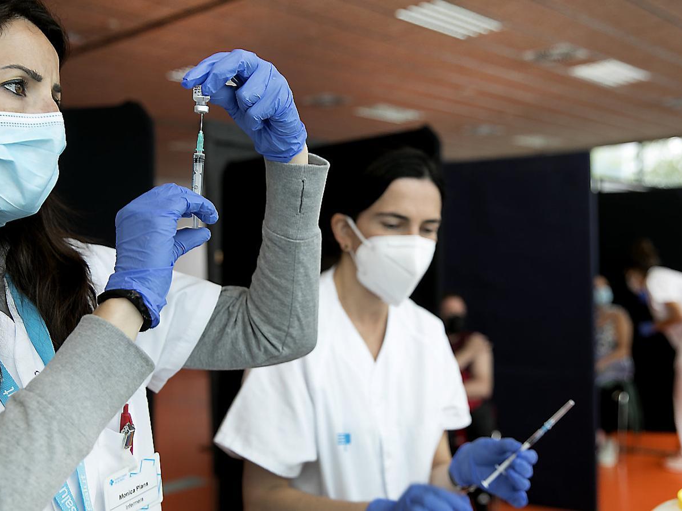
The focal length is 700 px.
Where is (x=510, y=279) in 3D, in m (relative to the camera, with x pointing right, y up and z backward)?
(0.85, -0.12, -3.52)

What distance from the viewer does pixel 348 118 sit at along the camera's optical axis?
5528mm

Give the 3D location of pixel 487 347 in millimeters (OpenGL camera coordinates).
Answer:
(669, -422, -3199)

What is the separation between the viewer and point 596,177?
21.6 feet

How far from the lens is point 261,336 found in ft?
3.38

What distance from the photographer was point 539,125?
6.49 meters

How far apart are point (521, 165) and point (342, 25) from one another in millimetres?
1633

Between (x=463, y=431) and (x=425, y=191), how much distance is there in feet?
5.97

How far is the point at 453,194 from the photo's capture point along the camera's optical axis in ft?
12.0

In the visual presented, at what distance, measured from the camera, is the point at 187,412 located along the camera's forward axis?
5822mm

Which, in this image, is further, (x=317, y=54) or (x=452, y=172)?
(x=452, y=172)

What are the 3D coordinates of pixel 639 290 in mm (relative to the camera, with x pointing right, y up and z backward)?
(2231, -266, -5245)

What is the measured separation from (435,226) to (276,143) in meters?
0.76

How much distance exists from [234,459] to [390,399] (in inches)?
30.6

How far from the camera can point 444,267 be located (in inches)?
144

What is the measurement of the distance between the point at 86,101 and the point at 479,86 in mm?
2719

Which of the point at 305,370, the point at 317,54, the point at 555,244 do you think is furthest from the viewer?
the point at 555,244

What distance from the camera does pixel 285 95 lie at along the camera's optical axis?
91 cm

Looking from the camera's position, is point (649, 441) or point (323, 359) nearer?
point (323, 359)

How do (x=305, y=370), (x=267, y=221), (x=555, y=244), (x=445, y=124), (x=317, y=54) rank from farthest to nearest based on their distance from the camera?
(x=445, y=124)
(x=555, y=244)
(x=317, y=54)
(x=305, y=370)
(x=267, y=221)

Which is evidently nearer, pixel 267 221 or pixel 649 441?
pixel 267 221

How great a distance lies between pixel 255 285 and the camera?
3.38ft

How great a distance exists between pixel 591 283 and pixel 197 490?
7.27 feet
